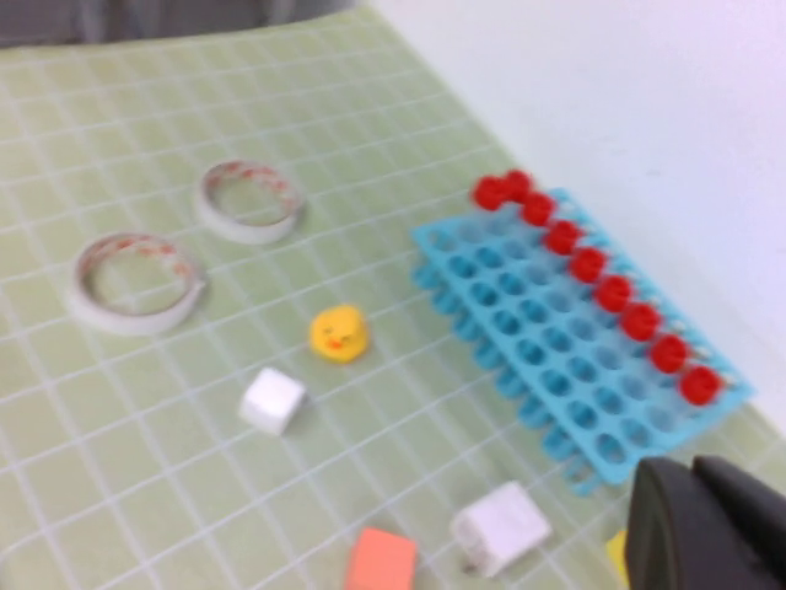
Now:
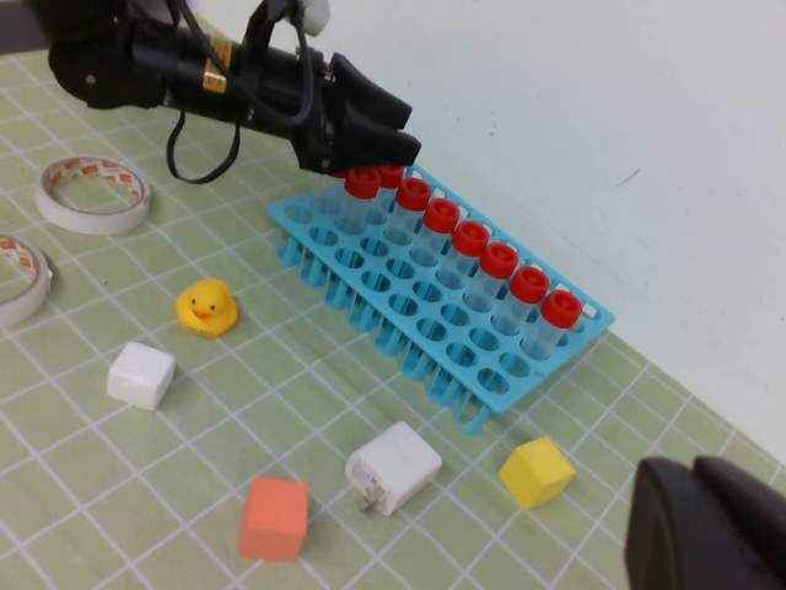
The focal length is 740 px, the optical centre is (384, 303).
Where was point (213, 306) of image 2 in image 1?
[345, 337]
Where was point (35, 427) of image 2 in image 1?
[172, 441]
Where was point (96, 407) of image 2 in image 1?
[227, 427]
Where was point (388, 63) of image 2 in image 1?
[553, 79]
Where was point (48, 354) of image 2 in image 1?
[191, 367]
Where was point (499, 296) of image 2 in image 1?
[632, 355]
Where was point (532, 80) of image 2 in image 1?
[708, 123]
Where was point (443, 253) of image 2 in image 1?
[581, 299]
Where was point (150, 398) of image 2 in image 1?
[277, 425]
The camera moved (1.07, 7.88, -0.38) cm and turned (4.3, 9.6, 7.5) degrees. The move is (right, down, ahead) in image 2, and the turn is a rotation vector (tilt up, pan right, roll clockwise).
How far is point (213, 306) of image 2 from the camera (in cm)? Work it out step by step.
Match in image 1: (345, 337)
Lens distortion: small
Without the rotation = (345, 337) rotated by (-4.3, -9.6, -7.5) degrees = (227, 408)
Parallax in y = 408 − 306 = 102 px
Pixels from centre = 408 − 303 = 105 px
Depth = (focal length × move down − pixels from centre × move ahead) ÷ parallax = (740 × 7.88 − 105 × (-0.38)) ÷ 102 = (5831.2 − (-39.9)) ÷ 102 = 5871.1 ÷ 102 = 57.6 cm
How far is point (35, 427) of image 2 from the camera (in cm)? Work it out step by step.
Match in image 1: (172, 441)
Lens distortion: small
Without the rotation = (172, 441) rotated by (-4.3, -9.6, -7.5) degrees = (50, 548)
Parallax in y = 548 − 427 = 121 px
Pixels from centre = 548 − 303 = 245 px
Depth = (focal length × move down − pixels from centre × move ahead) ÷ parallax = (740 × 7.88 − 245 × (-0.38)) ÷ 121 = (5831.2 − (-93.1)) ÷ 121 = 5924.3 ÷ 121 = 49.0 cm
